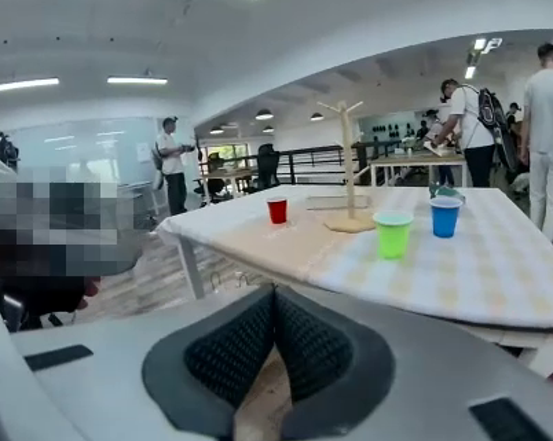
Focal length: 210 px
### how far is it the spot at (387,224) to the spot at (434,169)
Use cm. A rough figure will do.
around 396 cm

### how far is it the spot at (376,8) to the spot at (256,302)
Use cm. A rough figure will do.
around 360 cm

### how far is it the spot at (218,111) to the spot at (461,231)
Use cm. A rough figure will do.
around 531 cm

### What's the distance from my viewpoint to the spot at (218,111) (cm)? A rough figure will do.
around 457 cm

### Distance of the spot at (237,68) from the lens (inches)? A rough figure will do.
around 144 in

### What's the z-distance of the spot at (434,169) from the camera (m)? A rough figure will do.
around 3.19 m

